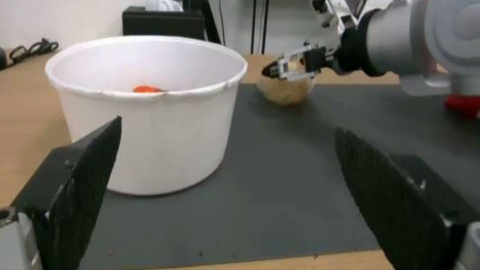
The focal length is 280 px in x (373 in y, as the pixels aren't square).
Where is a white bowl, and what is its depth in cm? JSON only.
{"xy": [176, 128], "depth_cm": 26.0}
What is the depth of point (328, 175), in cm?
33.9
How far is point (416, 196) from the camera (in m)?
0.082
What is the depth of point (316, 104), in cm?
52.2
